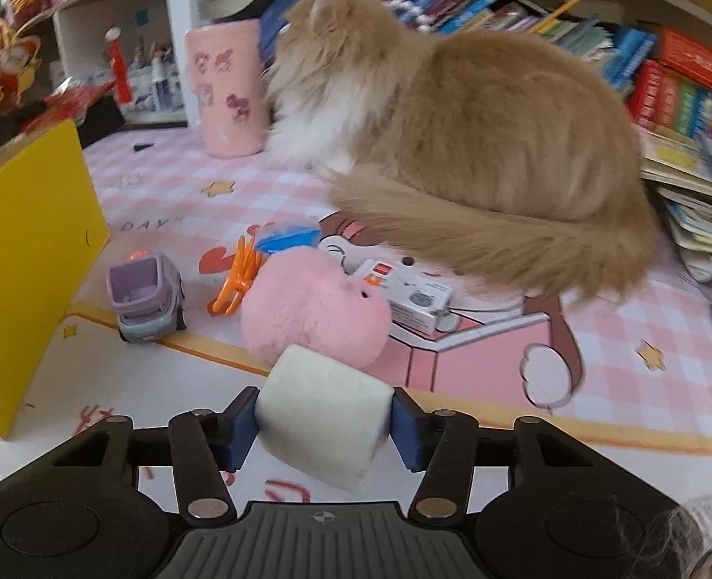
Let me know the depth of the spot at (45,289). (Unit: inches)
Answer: 8
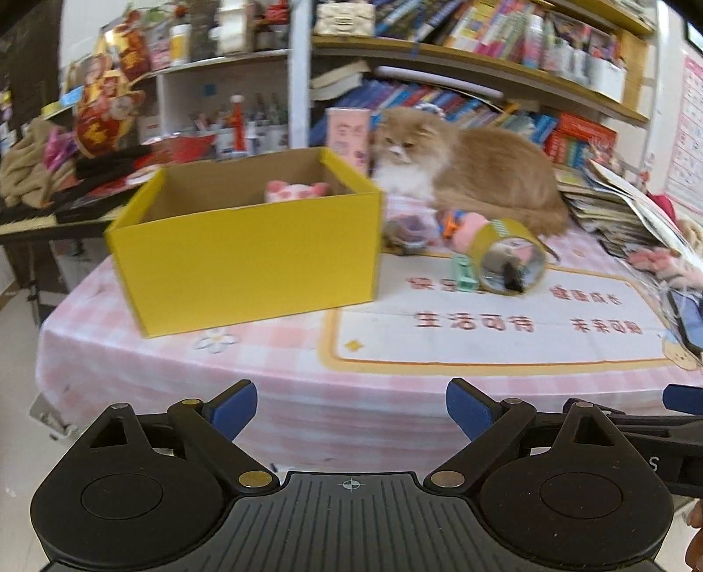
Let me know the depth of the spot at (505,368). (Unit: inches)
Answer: 11
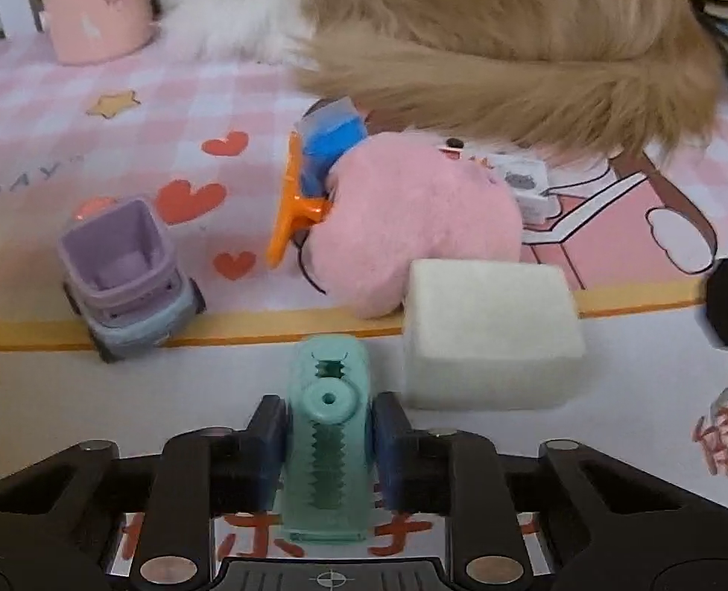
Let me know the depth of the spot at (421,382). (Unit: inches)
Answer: 6
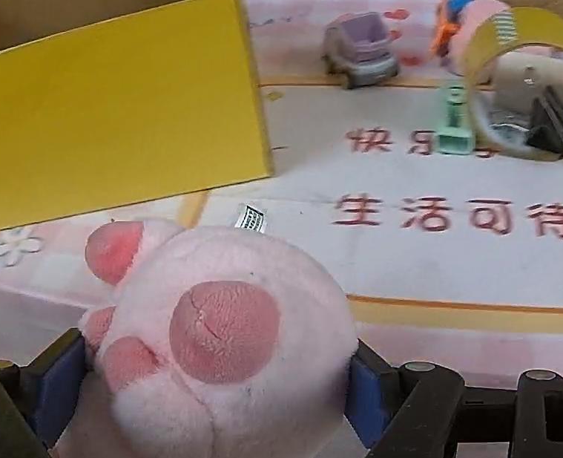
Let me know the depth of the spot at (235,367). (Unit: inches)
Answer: 4
